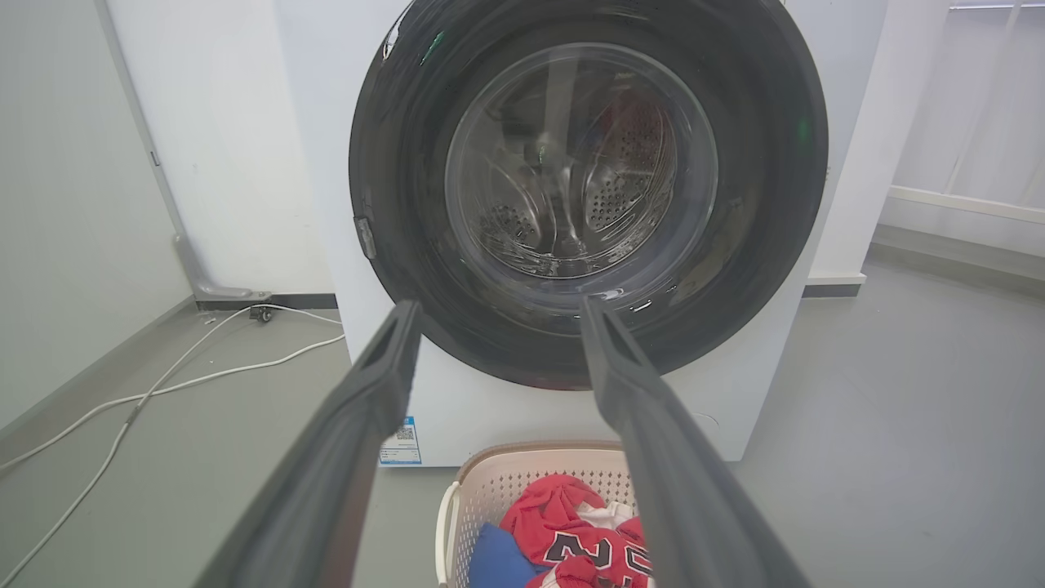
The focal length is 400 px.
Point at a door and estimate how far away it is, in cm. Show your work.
Location: (775, 162)
Edge pixels: (350, 195), (820, 195)
Size in the image = 820 - 350 = 470 px
True size: about 48.7 cm
Distance = focal length * true size / size in the image = 400 * 48.7 / 470 = 41.4 cm
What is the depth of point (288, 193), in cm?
104.0
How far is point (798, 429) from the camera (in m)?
0.755
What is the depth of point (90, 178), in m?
0.826
